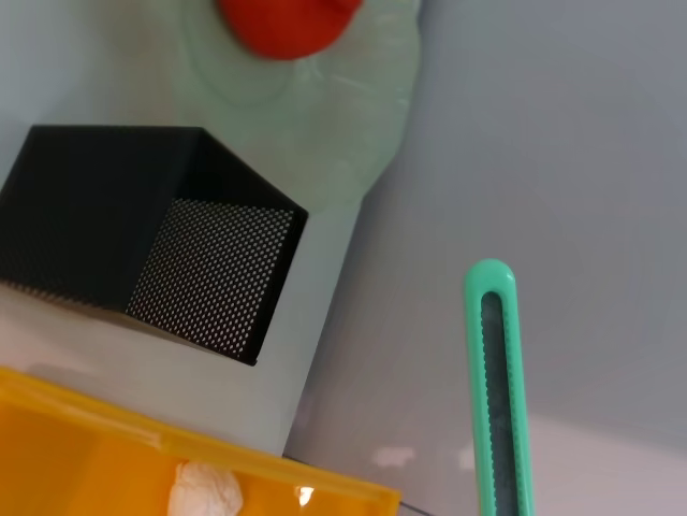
Which of the spot at pixel 105,122 and the spot at pixel 456,58 is at the greater distance from the camera? -> The spot at pixel 456,58.
Check the photo: how much farther is the spot at pixel 424,481 than the spot at pixel 60,407? -> About 19.6 centimetres.
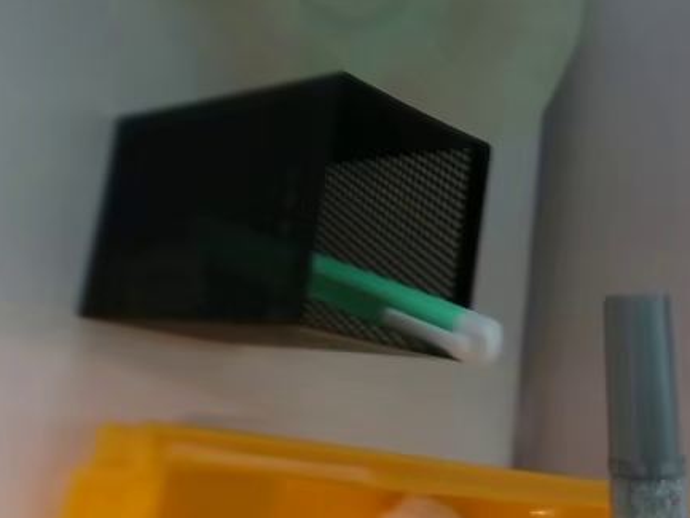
Which of the spot at pixel 571,161 and the spot at pixel 88,469 is at the greater distance from the camera? -> The spot at pixel 571,161.
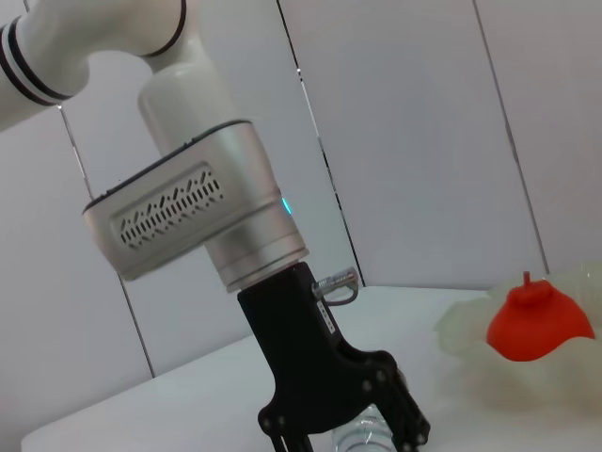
Which of the spot at pixel 61,388 and the spot at pixel 282,231 is at the greater distance from the camera? -> The spot at pixel 61,388.
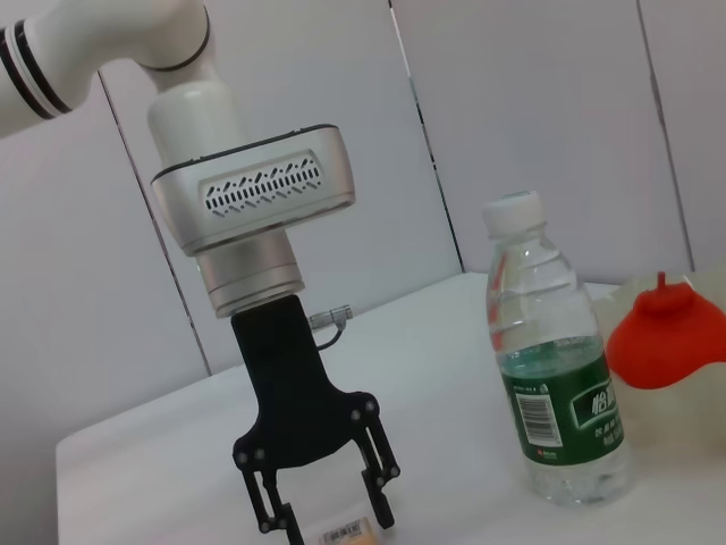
Which of the spot at pixel 233,126 and the spot at pixel 106,383 is at the greater distance from the camera? -> The spot at pixel 106,383.
